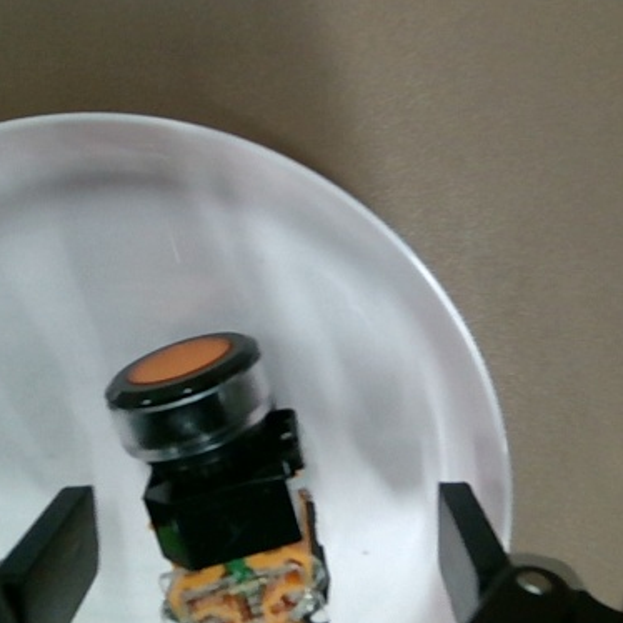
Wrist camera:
**Which way must you shift to be aligned with the pale pink plate at pixel (322, 284): left or right? Return JSON.**
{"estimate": "right"}

**Tell me whether the hand should shift up or down, as the wrist camera sees it, to point at the pale pink plate at pixel (322, 284). Return JSON.**
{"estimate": "up"}

